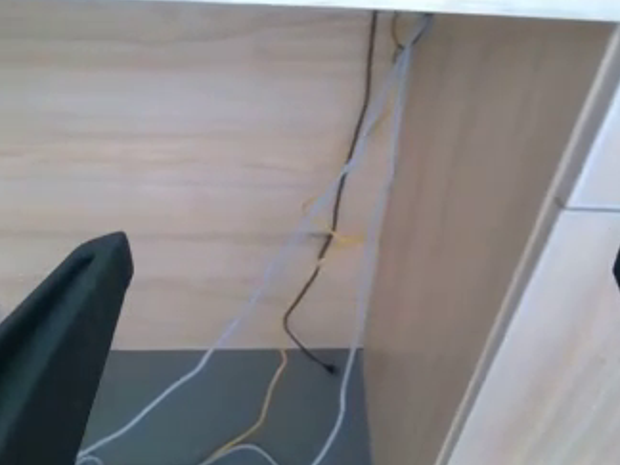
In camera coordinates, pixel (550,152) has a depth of 0.446 m.
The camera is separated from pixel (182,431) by 1.162 m.
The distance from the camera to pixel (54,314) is 0.105 m.
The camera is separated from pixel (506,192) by 0.528 m.
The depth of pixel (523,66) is 0.496 m.
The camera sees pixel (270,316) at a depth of 1.232 m.
